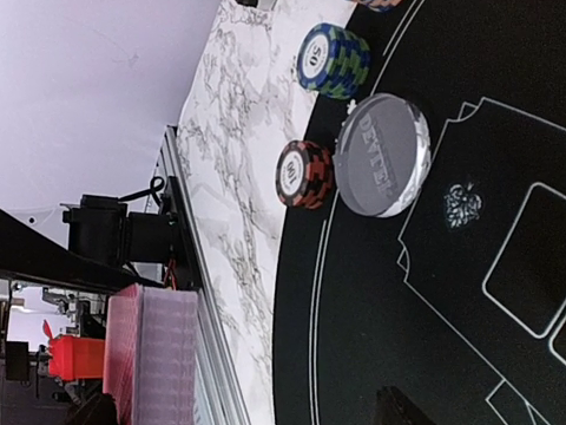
Out of the surface at 48,92 and the surface at 310,112, the one further from the camera is the surface at 48,92.
The distance of the surface at 48,92 from the surface at 310,112 is about 47 cm.
Relative to the camera, the surface at 421,263 sits at a depth of 17 cm.
The surface at 53,138 is at a depth of 58 cm.
Depth-wise, of the surface at 397,366 and the surface at 541,342, the nearer is the surface at 541,342.
The estimated depth of the surface at 257,289 from the camera is 31 cm.
